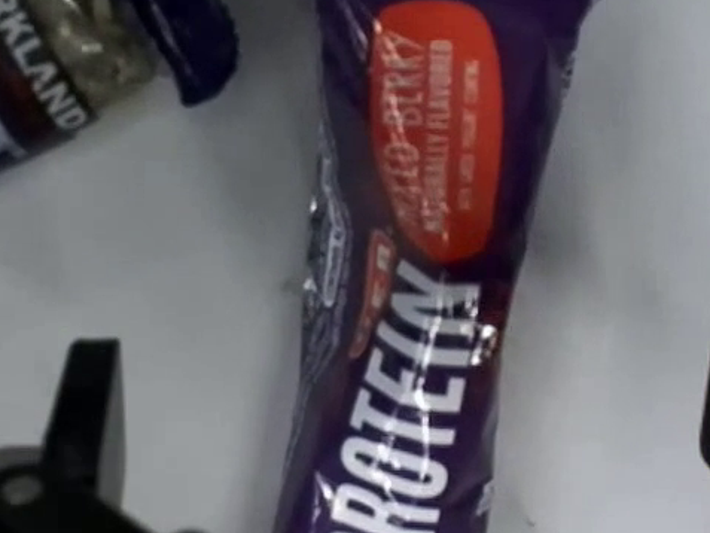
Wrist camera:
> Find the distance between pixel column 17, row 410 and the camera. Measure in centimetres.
It's about 19.6 centimetres away.
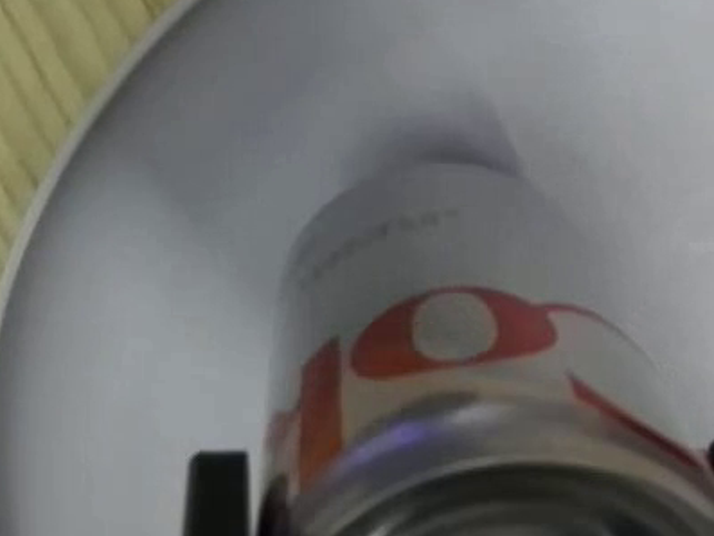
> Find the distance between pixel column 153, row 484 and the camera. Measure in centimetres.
It's about 26.5 centimetres away.
